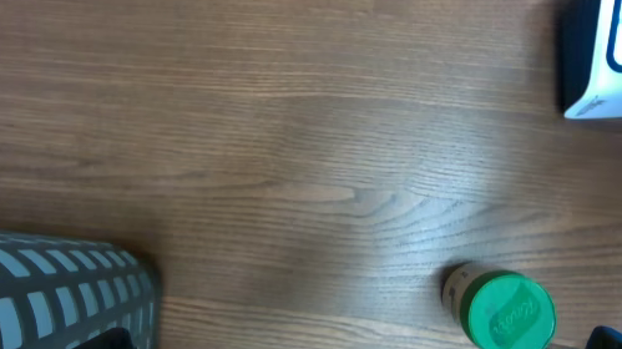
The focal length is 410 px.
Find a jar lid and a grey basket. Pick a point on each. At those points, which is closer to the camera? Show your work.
Jar lid: pixel (509, 315), depth ≈ 29.7 cm
Grey basket: pixel (35, 291), depth ≈ 20.2 cm
Comparison: 20.2 < 29.7
Closer to the camera: grey basket
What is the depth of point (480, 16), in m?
0.387
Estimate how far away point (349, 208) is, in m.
0.387
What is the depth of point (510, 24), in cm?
38.6
